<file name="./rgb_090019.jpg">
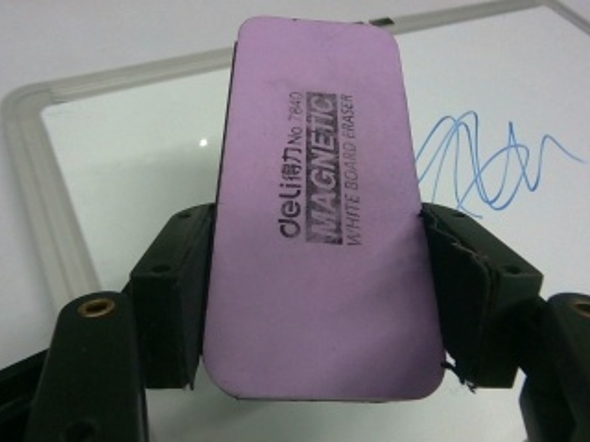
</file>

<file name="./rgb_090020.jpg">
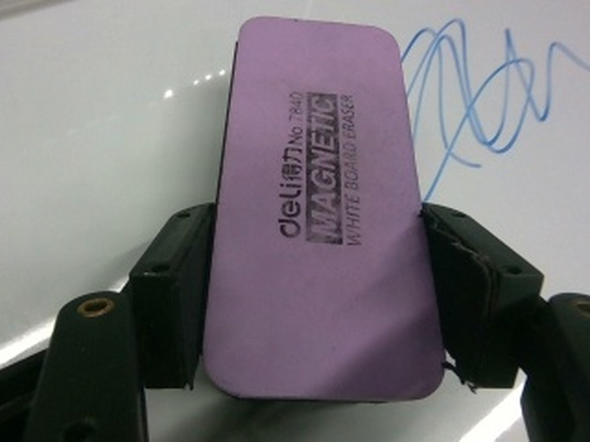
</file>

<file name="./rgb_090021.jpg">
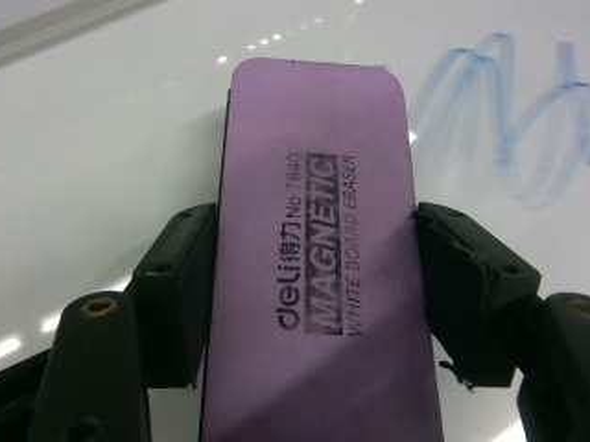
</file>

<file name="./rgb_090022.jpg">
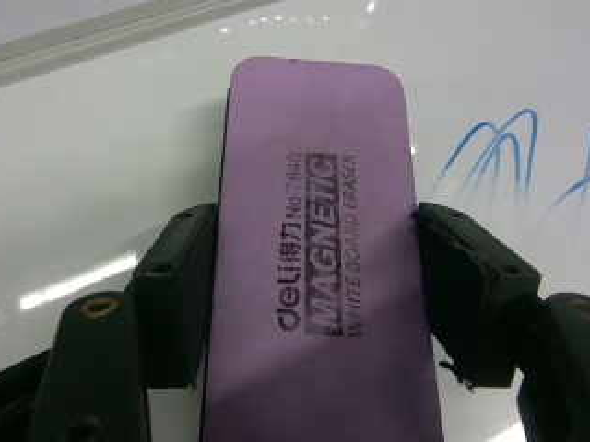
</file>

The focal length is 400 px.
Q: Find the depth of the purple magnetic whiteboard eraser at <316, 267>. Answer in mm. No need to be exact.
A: approx. 86 millimetres
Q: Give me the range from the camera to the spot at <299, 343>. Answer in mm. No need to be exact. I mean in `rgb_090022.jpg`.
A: approx. 81 millimetres
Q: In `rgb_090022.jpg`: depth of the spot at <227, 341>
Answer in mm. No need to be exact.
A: approx. 80 millimetres
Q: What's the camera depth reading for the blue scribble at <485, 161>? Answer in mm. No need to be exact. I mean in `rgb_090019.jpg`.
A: approx. 236 millimetres
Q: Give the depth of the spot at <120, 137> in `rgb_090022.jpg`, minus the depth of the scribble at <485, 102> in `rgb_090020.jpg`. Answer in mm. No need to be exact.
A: -38 millimetres
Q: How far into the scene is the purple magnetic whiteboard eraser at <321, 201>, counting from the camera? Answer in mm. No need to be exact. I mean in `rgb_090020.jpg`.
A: approx. 88 millimetres
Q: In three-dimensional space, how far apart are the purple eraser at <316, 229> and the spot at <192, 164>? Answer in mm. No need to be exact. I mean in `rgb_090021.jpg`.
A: approx. 68 millimetres
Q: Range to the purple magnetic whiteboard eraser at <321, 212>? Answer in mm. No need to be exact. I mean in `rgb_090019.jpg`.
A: approx. 88 millimetres
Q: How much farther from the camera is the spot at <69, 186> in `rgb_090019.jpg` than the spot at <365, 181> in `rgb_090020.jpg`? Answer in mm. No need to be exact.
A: 86 millimetres
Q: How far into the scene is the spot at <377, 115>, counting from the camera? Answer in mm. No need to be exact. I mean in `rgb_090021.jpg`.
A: approx. 102 millimetres
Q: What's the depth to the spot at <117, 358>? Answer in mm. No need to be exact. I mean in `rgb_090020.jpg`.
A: approx. 54 millimetres
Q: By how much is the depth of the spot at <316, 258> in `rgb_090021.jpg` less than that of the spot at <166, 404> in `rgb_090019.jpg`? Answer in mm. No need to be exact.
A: 51 millimetres
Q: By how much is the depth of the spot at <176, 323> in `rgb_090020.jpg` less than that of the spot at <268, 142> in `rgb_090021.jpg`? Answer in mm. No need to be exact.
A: 26 millimetres
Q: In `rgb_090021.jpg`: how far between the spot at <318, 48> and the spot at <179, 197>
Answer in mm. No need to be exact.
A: approx. 82 millimetres
